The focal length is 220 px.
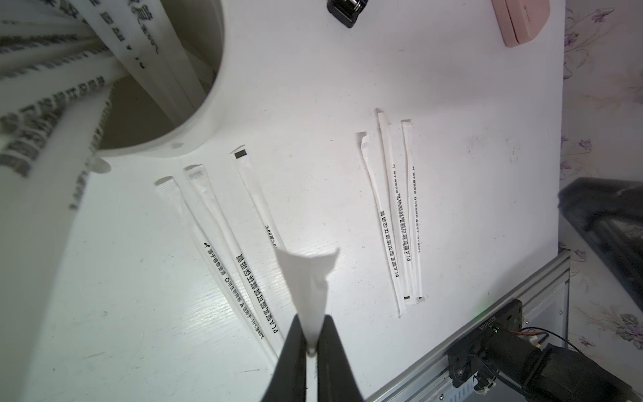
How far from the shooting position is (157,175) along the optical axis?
0.600ft

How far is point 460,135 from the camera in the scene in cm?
32.4

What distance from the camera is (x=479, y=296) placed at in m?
0.39

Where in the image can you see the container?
(208, 114)

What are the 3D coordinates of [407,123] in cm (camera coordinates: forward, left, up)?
(27.7, -11.0, 8.6)

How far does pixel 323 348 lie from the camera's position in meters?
0.07

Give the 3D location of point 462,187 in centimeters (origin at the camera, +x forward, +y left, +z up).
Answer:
(33.9, -21.8, 1.6)

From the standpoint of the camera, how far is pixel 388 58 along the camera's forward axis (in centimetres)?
25.9

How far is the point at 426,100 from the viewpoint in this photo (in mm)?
289

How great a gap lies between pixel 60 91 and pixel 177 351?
8.31 inches

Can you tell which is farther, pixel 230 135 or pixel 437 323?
pixel 437 323

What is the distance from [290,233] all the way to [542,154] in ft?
1.64

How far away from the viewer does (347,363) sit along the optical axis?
0.07 m

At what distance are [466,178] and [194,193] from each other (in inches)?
14.26

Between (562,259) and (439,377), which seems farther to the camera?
(562,259)

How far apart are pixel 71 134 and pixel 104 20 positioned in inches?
2.29

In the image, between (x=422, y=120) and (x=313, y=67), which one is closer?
(x=313, y=67)

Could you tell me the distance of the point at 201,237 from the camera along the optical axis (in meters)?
0.20
